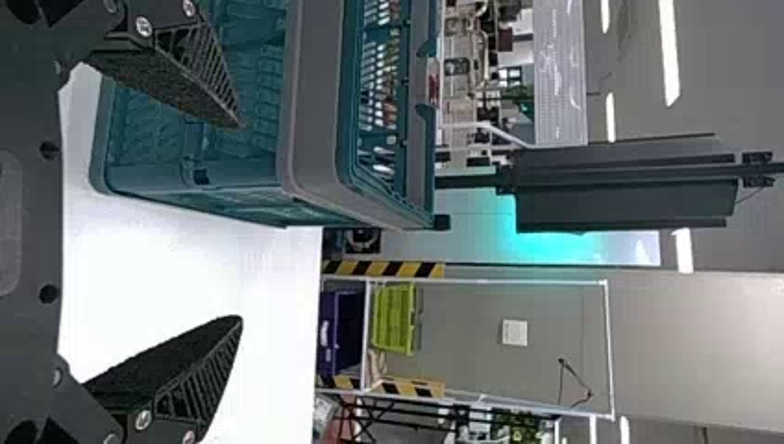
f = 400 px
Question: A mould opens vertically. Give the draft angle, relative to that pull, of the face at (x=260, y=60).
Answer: 3°

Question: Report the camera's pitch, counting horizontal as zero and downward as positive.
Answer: 17°

